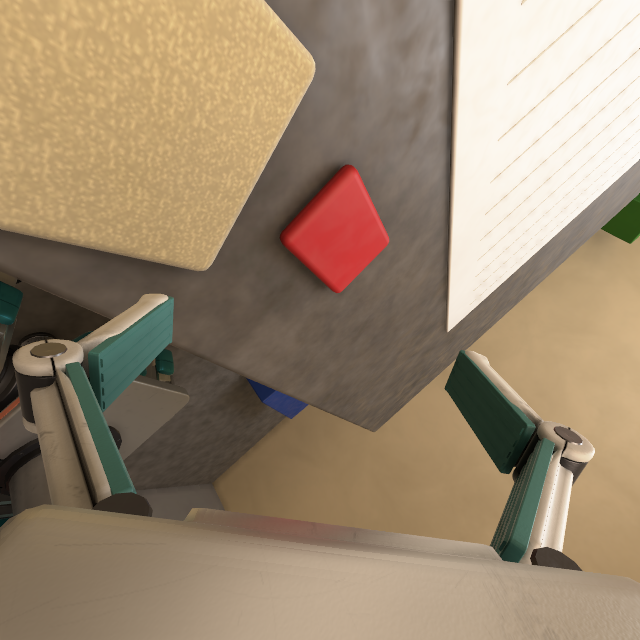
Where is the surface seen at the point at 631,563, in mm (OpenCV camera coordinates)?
(1684, 1316, 1812)

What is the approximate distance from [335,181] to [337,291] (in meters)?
0.135

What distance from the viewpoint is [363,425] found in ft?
3.398

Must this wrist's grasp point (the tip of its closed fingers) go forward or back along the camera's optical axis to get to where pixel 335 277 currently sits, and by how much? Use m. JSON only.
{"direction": "forward", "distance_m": 0.192}

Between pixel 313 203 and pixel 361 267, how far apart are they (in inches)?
4.65

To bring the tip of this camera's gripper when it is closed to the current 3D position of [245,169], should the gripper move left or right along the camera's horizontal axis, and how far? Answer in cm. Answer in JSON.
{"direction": "left", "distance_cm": 4.7}

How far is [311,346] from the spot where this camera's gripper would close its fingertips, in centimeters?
30.7

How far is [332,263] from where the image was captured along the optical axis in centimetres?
34.4

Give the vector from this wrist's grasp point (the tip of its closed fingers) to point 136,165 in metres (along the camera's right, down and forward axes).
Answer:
(-0.095, -0.094, 0.005)

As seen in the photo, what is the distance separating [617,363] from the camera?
216.4 centimetres

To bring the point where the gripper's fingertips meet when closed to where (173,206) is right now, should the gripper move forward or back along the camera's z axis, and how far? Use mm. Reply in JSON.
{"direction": "forward", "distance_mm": 31}

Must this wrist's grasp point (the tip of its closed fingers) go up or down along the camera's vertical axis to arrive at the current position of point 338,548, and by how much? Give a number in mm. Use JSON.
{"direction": "down", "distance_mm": 20}

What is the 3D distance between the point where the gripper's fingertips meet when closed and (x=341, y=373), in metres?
0.459

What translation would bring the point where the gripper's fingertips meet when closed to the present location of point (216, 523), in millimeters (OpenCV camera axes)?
(-15, 19, -120)

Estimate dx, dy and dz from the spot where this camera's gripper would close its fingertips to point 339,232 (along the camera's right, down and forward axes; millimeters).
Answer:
(20, -95, 145)

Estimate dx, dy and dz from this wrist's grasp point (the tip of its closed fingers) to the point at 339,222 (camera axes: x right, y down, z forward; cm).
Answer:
(1.9, -10.2, 13.6)

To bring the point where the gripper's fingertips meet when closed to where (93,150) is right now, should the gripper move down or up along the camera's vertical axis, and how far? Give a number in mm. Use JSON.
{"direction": "up", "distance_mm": 94}

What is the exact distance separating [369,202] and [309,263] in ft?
0.263

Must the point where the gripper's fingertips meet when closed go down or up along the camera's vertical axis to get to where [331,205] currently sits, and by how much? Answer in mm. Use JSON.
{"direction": "up", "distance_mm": 111}

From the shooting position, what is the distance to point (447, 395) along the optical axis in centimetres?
241.7
